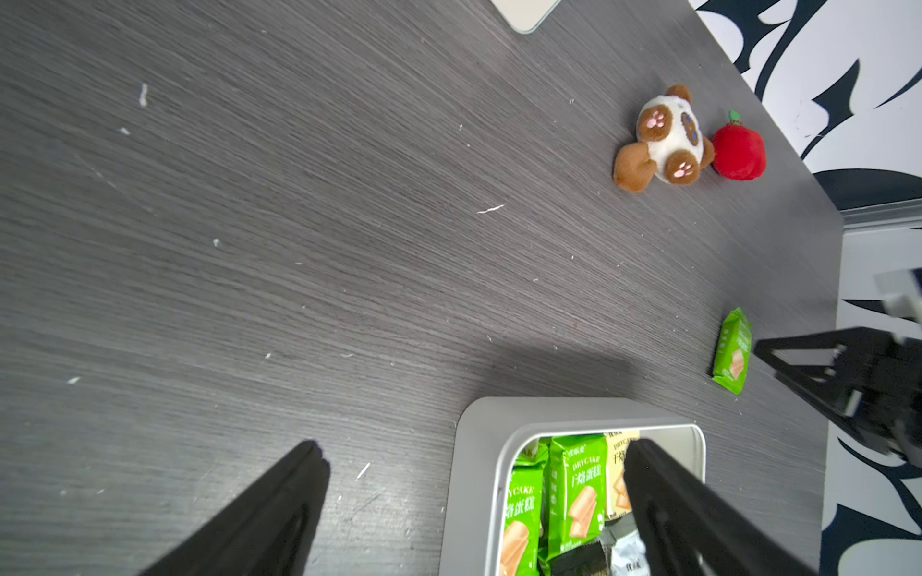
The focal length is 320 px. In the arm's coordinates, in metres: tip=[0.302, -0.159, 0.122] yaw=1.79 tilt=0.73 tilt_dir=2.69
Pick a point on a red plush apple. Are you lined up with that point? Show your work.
Red plush apple: at (741, 161)
Where the gripper would land, going straight down: (376, 386)
Offset right in the image ≈ 0.387 m
Offset up in the image ≈ 0.191 m
Image right, in the arm's axes = (cos(yaw), sin(yaw)) = (cos(1.79), sin(1.79)) = (-0.217, 0.976)
Image up, in the arm's axes = (-sin(yaw), cos(yaw)) = (-0.976, -0.217)
Move = offset right · image right + offset up · image up = 0.387 · (-0.217, 0.976) + 0.191 · (-0.976, -0.217) = (-0.270, 0.336) m
Goal = tip + move = (0.302, -0.159) + (-0.270, 0.336) = (0.032, 0.177) m
Length of the move = √((-0.270)² + 0.336²) = 0.431 m
Lined up (within 0.02 m)? 0.431 ≥ 0.02, so no
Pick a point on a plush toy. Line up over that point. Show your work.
Plush toy: at (670, 154)
Where the gripper would land, going straight down: (376, 386)
Offset right in the image ≈ 0.248 m
Offset up in the image ≈ 0.168 m
Image right, in the arm's axes = (cos(yaw), sin(yaw)) = (cos(1.79), sin(1.79)) = (-0.217, 0.976)
Image up, in the arm's axes = (-sin(yaw), cos(yaw)) = (-0.976, -0.217)
Move = offset right · image right + offset up · image up = 0.248 · (-0.217, 0.976) + 0.168 · (-0.976, -0.217) = (-0.218, 0.206) m
Goal = tip + move = (0.302, -0.159) + (-0.218, 0.206) = (0.084, 0.047) m
Length of the move = √((-0.218)² + 0.206²) = 0.300 m
Lined up to begin with (within 0.02 m)? 0.300 ≥ 0.02, so no
